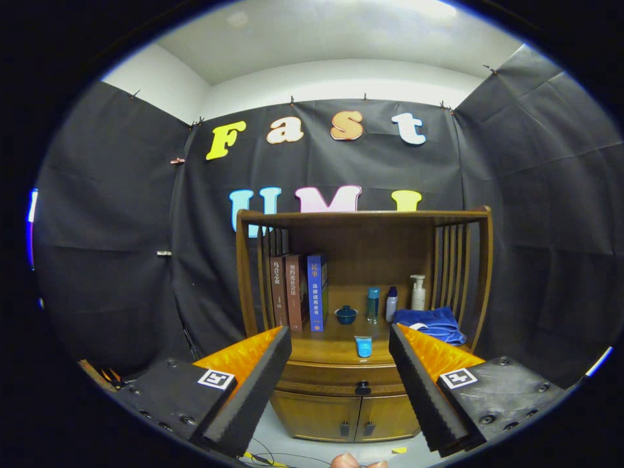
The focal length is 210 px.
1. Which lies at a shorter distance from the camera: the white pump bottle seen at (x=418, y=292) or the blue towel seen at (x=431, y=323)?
It looks like the blue towel is nearer.
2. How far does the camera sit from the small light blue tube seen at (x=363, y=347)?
44 cm from the camera.
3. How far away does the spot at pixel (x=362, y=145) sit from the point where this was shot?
113 cm.
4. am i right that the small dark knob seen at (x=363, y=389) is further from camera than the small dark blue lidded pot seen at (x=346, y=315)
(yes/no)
No.
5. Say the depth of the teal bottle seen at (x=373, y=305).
Looks like 63 cm.
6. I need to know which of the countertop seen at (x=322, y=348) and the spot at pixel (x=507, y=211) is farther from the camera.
Looks like the spot at pixel (x=507, y=211).
